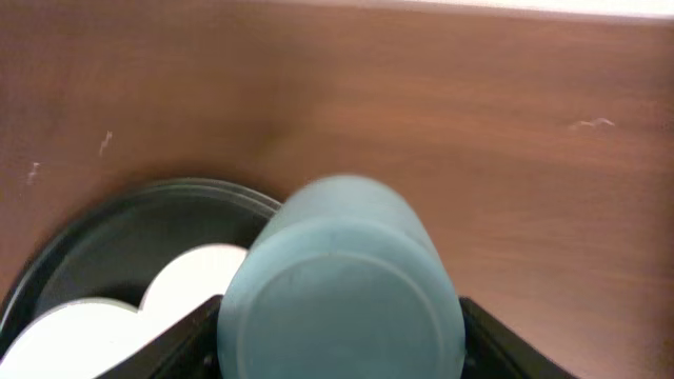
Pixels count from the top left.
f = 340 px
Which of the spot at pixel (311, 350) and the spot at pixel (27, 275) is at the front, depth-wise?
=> the spot at pixel (311, 350)
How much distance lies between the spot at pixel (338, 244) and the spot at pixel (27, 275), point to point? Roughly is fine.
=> 0.39 m
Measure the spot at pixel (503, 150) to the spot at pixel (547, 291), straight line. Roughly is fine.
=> 0.12 m
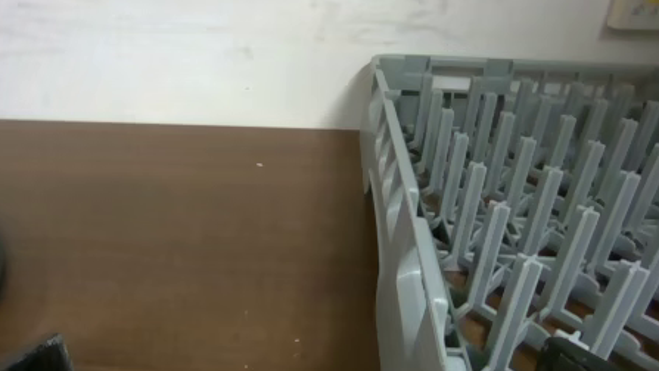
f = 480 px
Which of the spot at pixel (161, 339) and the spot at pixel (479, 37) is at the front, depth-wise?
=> the spot at pixel (161, 339)
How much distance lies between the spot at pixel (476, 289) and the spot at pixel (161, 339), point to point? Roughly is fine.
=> 0.21 m
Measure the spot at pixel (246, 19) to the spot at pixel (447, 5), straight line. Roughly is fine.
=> 0.23 m
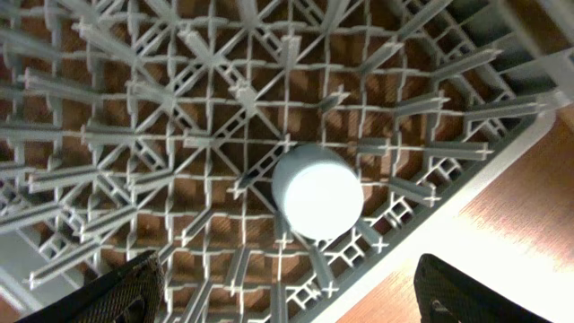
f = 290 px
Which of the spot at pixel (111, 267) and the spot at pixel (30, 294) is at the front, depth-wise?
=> the spot at pixel (30, 294)
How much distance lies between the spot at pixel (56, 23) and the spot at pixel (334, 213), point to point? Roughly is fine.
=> 0.32 m
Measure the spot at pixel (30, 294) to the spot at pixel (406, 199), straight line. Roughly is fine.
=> 0.36 m
